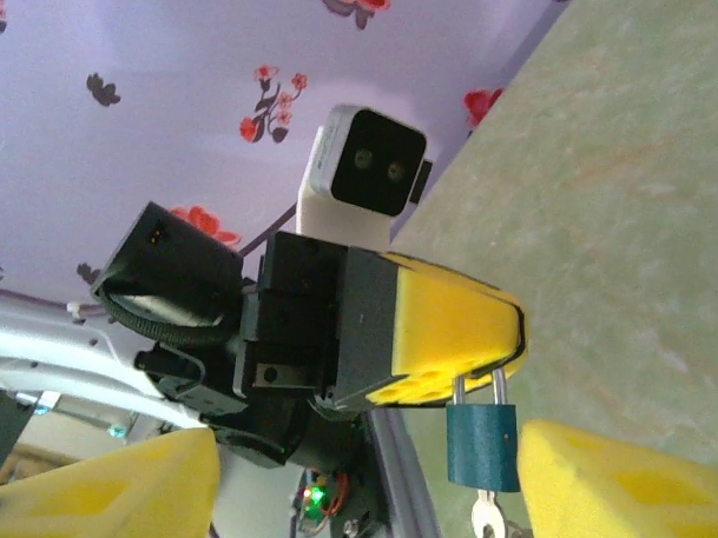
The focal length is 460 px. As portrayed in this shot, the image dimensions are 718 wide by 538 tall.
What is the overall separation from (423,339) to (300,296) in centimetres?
6.3

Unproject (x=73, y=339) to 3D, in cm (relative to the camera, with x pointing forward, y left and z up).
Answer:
(32.0, 20.0, -5.0)

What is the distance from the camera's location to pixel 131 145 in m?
0.609

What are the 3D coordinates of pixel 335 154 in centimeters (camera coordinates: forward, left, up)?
(19.3, 1.0, 4.8)

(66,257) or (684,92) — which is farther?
(66,257)

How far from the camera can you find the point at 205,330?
0.823ft

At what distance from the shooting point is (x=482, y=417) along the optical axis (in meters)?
0.138

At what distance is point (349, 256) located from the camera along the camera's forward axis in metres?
0.177

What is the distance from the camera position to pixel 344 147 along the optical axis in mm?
191

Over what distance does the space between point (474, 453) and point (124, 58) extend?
621 millimetres

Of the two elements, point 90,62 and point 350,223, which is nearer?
point 350,223

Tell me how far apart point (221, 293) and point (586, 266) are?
0.249 meters

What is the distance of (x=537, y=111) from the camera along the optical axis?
1.552 feet

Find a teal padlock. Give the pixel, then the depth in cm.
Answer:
[486,446], 13.6 cm

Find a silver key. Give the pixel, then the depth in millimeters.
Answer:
(488, 522), 136 millimeters

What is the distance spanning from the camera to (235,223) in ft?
2.227

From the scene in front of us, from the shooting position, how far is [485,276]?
0.419 m

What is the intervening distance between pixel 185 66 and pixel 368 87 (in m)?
0.236
